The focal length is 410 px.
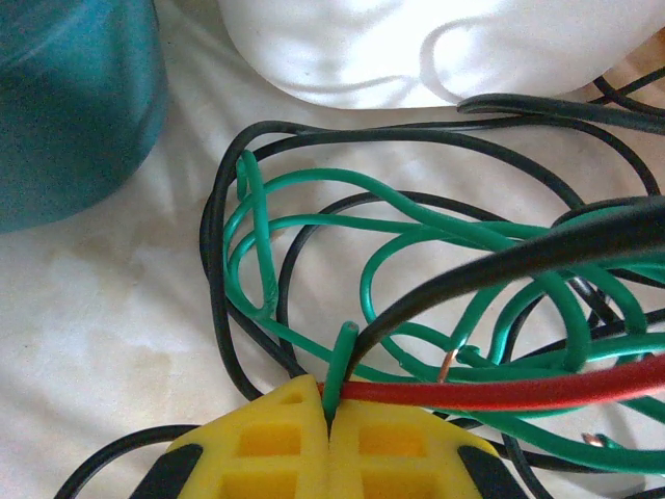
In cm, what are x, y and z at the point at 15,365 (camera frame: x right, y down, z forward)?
(-8.0, 2.9, 10.4)

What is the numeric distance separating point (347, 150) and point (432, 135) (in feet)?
0.10

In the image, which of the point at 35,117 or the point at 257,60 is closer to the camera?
the point at 35,117

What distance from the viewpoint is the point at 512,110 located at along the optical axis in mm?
139

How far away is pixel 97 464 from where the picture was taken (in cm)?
10.0

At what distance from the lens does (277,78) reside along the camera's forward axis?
12.1 centimetres

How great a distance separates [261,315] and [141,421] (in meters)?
0.04

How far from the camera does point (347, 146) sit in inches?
5.27

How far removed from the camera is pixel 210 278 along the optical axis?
113mm

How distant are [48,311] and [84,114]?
5.9 cm

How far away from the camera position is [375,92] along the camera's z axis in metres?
0.12

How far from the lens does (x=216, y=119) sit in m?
0.13

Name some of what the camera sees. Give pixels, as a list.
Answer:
- red strand [499, 393]

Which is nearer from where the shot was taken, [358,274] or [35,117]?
[35,117]

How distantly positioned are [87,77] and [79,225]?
58 millimetres

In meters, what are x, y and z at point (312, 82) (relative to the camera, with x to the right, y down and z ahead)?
(-0.004, -0.048, 0.116)

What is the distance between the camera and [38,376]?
0.10m

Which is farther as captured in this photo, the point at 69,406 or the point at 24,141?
the point at 69,406
